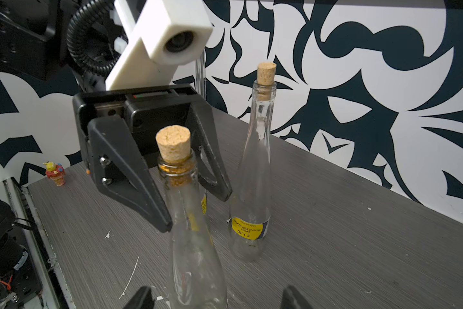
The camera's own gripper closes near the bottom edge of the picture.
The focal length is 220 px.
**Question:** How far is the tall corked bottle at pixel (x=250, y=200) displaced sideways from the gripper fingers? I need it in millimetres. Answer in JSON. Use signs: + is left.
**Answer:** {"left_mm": -42}

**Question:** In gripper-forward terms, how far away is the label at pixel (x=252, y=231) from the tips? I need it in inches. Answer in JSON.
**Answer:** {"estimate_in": 8.5}

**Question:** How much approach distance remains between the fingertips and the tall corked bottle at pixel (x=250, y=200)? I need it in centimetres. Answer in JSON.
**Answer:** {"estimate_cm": 21.4}

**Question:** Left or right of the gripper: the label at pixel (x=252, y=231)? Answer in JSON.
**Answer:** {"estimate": "right"}

